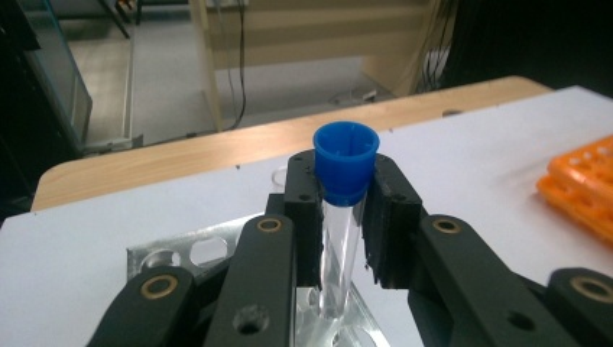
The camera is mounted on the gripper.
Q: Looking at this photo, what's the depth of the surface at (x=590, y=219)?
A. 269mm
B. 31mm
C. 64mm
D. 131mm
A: A.
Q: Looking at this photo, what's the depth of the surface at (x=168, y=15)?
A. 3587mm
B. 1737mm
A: A.
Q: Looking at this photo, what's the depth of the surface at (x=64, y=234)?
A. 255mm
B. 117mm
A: A.
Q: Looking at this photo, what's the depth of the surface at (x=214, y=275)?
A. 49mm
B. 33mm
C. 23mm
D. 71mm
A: D.
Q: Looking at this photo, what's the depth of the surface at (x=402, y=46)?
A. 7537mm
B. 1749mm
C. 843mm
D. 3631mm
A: B.
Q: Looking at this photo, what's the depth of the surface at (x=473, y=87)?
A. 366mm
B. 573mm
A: B.
